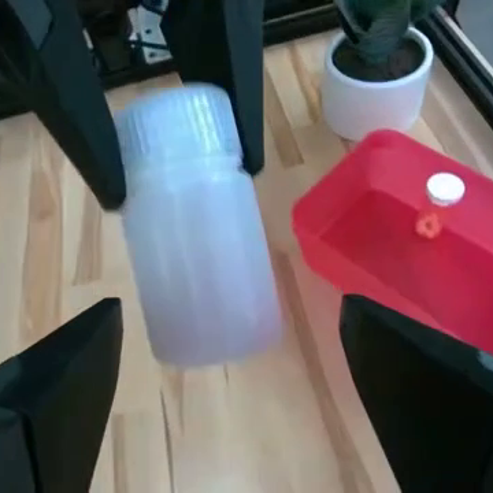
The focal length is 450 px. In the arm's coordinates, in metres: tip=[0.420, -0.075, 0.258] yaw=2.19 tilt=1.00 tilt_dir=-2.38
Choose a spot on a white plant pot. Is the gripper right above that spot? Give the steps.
White plant pot: pixel (381, 62)
Where the gripper would land: (242, 321)
Gap right in the image ~ 0.126 m
Gap up in the image ~ 0.336 m
Image right, in the arm's axes = (cos(yaw), sin(yaw)) = (cos(2.19), sin(2.19)) = (-0.580, 0.814)
Image up, in the arm's axes = (-sin(yaw), cos(yaw)) = (-0.814, -0.580)
Move = gap right * image right + gap up * image up = 0.126 * (-0.580, 0.814) + 0.336 * (-0.814, -0.580) = (-0.347, -0.092) m
Target = tip + move = (0.420, -0.075) + (-0.347, -0.092) = (0.073, -0.167) m
Length of the move = sqrt((-0.347)**2 + (-0.092)**2) = 0.359 m
Lined up (within 0.02 m)? 0.359 >= 0.02, so no
